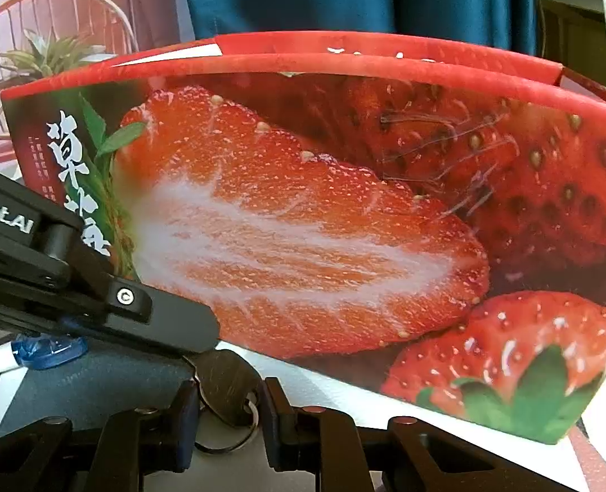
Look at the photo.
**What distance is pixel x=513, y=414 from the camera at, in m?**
Close to 0.141 metres.

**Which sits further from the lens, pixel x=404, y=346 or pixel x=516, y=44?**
That would be pixel x=516, y=44.

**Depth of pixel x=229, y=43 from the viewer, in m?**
It's about 0.350 metres away.

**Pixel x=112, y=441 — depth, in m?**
Looks like 0.070 metres.

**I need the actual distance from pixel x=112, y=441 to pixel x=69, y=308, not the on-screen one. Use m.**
Best guess: 0.057 metres.

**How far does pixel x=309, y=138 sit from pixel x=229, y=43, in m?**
approx 0.279 metres

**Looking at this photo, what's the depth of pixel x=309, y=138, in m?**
About 0.126 metres.

